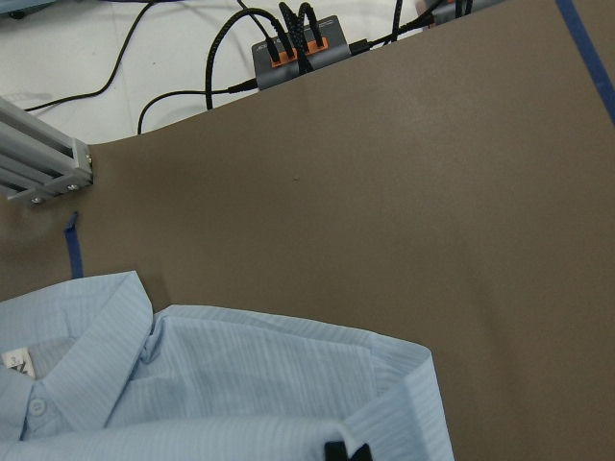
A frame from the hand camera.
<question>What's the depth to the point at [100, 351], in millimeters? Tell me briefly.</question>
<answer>The point at [100, 351] is at a depth of 319 millimeters.</answer>
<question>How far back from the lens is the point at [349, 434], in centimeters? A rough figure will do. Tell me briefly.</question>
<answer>In camera coordinates, the point at [349, 434] has a depth of 16 centimeters.</answer>
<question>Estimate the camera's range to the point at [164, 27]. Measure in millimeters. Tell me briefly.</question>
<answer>From the lens, the point at [164, 27] is about 508 millimeters away.</answer>
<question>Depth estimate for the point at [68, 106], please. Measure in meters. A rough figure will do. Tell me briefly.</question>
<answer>The point at [68, 106] lies at roughly 0.51 meters from the camera.</answer>
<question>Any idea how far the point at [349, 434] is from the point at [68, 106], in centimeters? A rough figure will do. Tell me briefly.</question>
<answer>A string stretched from the point at [349, 434] to the point at [68, 106] would measure 50 centimeters.</answer>
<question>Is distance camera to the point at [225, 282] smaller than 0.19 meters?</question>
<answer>no</answer>
